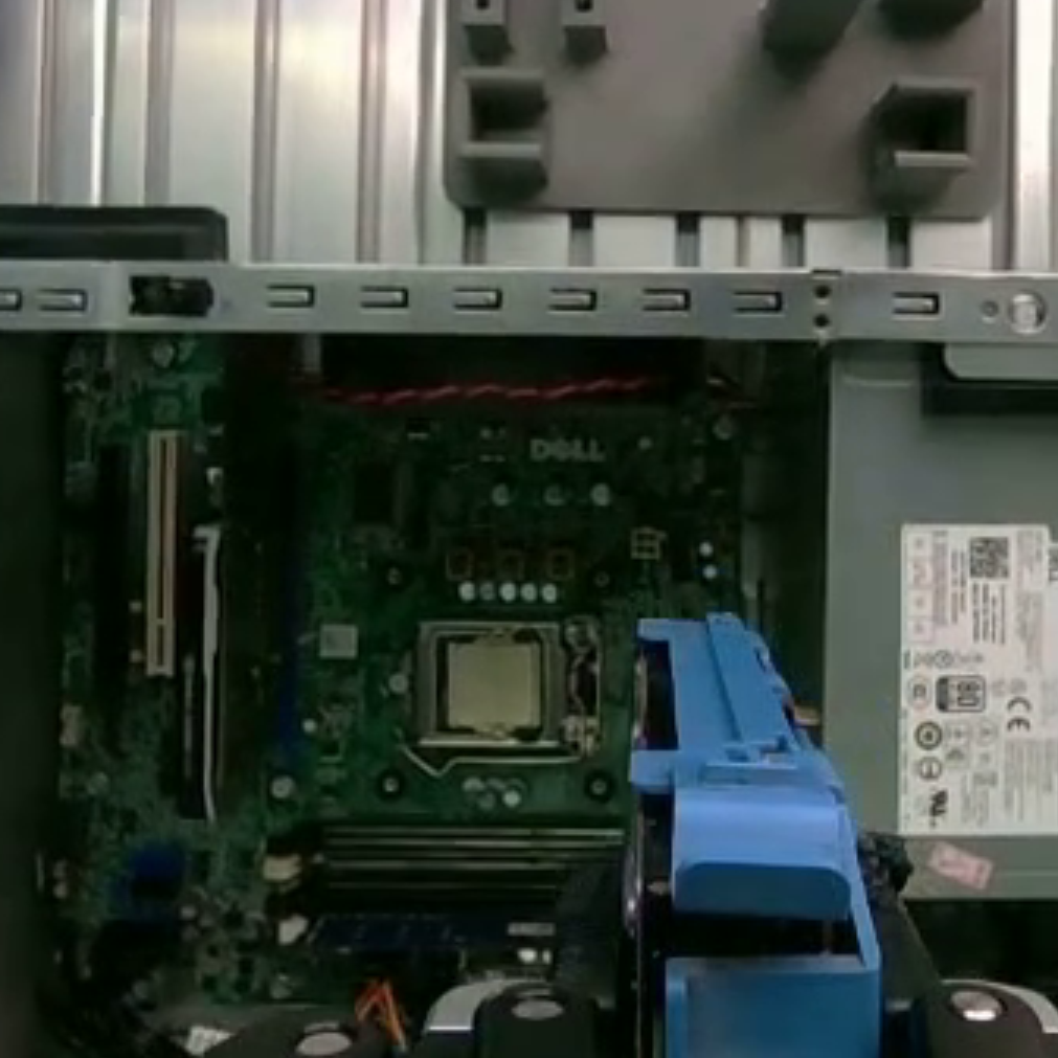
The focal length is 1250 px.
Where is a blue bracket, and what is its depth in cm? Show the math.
Location: (770, 1037)
Edges: (671, 903), (862, 887)
Span in the image = √((862 − 671)² + (903 − 887)²) = 192 px
Physical span ≈ 1.9 cm
Depth = focal length × physical span / span in the image = 1250 × 1.9 / 192 = 12.4 cm
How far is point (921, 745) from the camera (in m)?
0.309
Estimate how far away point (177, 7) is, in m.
0.460
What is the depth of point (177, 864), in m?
0.438
